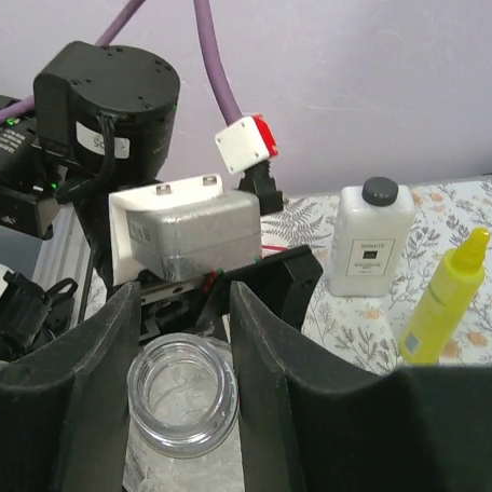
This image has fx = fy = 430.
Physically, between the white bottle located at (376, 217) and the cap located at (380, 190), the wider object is the white bottle.
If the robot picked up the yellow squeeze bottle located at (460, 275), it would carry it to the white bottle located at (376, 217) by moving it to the left in the frame.
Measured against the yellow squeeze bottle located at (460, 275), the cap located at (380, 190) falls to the left in the image.
